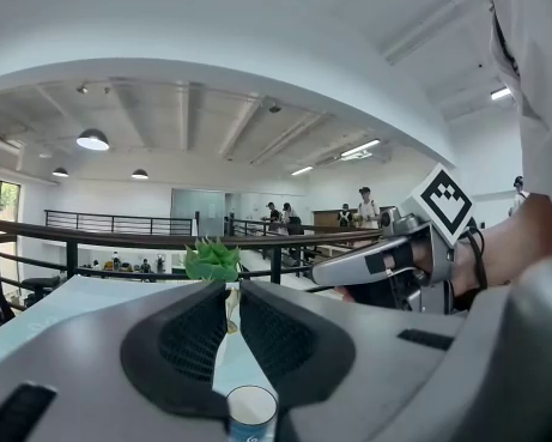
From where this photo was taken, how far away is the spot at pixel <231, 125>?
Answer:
about 167.2 in
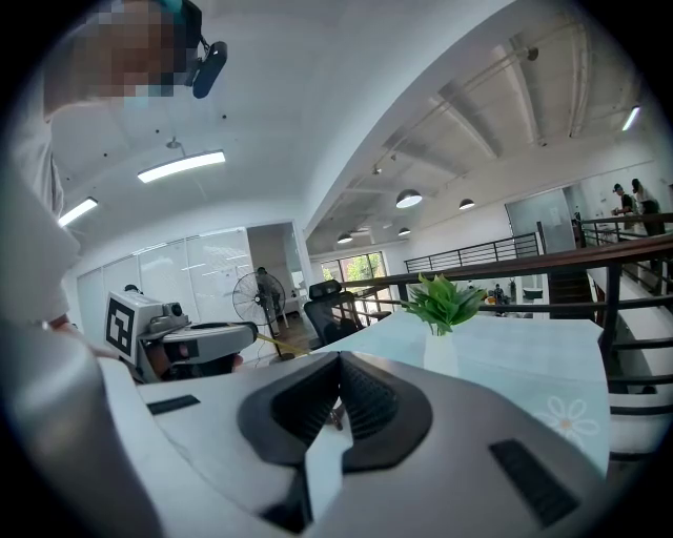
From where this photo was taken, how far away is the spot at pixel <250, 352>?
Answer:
about 90.4 in
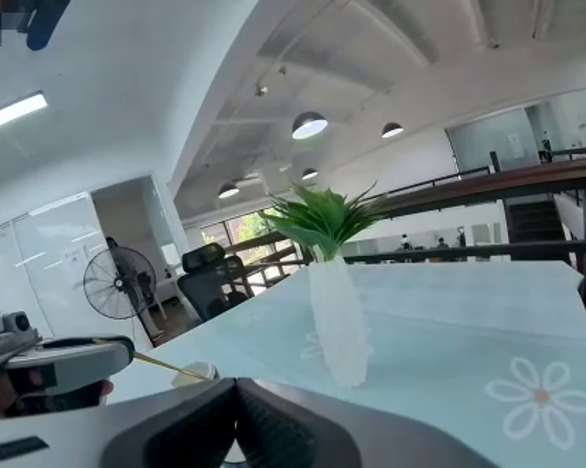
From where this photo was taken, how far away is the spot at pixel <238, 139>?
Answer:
about 189.5 in
